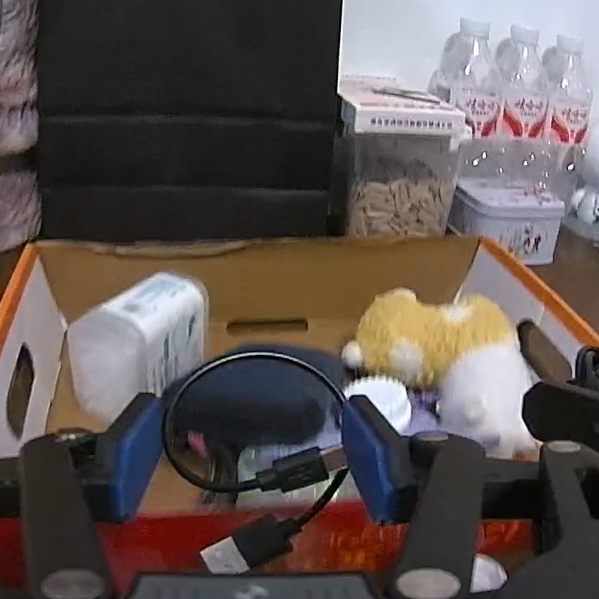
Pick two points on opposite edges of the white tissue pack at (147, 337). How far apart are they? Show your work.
Physical span ~ 9.2 cm
Edges: (73, 381), (207, 304)
Span in the image = sqrt((207 - 73)**2 + (381 - 304)**2) = 155 px
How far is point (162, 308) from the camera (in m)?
0.335
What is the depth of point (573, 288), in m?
0.523
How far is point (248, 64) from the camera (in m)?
0.481
